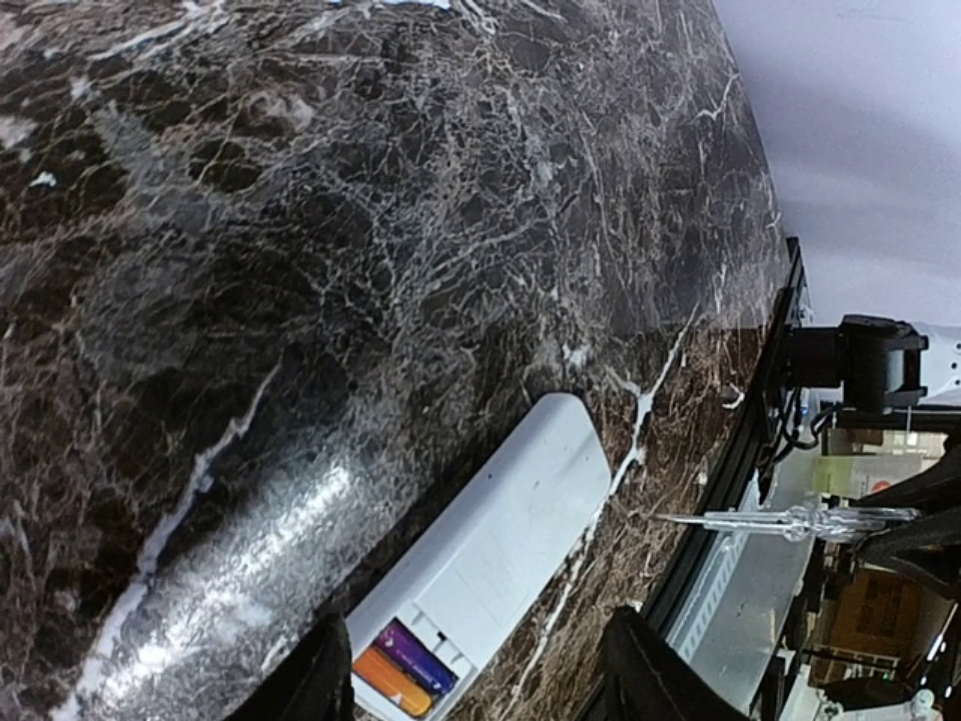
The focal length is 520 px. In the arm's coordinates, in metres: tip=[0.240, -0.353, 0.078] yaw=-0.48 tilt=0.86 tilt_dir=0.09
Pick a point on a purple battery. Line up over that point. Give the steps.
Purple battery: pixel (401, 646)
Where the gripper would land: (325, 552)
Offset right in the picture ≈ 0.017 m
Offset up in the picture ≈ -0.032 m
Picture right, in the arm's axes = (cos(yaw), sin(yaw)) = (cos(-0.48), sin(-0.48)) = (0.887, -0.462)
Picture up, in the arm's axes = (-sin(yaw), cos(yaw)) = (0.462, 0.887)
Move = offset right · picture right + offset up · picture up = 0.017 · (0.887, -0.462) + (-0.032) · (0.462, 0.887) = (0.000, -0.036) m
New position = tip + move = (0.240, -0.353) + (0.000, -0.036) = (0.240, -0.389) m
Length of the move = √(0.000² + (-0.036)²) = 0.036 m
Lined up before the move (within 0.02 m)? 0.036 ≥ 0.02, so no
